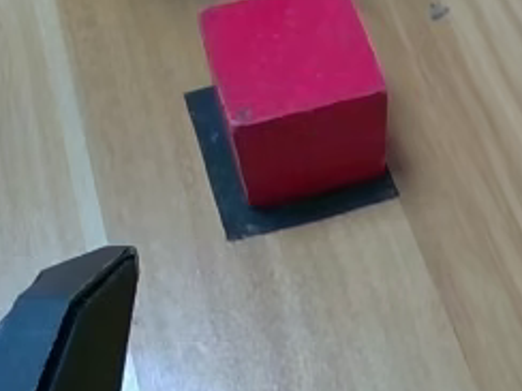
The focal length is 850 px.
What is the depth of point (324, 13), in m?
0.214
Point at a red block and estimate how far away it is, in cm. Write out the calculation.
Position in the image: (289, 52)
Edge pixels: (224, 111), (379, 69)
Apparent size = √((379 − 224)² + (111 − 69)²) = 161 px
Real size ≈ 3.9 cm
Depth = focal length × real size ÷ apparent size = 850 × 3.9 ÷ 161 = 20.6 cm
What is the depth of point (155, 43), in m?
0.263
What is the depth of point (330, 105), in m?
0.201
